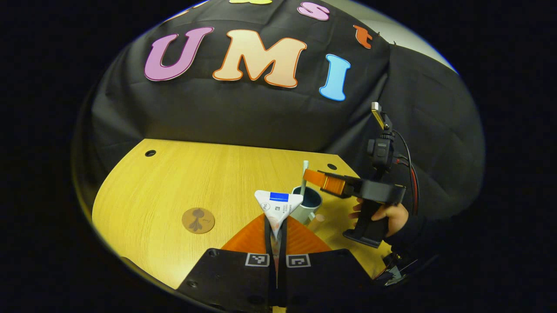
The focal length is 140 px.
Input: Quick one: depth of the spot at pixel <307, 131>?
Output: Estimated at 702 millimetres.
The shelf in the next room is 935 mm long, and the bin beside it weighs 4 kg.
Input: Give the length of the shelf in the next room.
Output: The shelf in the next room is 935 mm long.
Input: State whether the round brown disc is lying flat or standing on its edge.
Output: Lying flat
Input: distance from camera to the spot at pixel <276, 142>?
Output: That's 696 millimetres.
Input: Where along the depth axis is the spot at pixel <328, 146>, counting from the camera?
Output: 817 millimetres or so.
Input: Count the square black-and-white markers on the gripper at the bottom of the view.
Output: Two
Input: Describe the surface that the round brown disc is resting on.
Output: A light wooden tabletop
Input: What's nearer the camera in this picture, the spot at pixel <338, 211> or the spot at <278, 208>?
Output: The spot at <278, 208>, it seems.
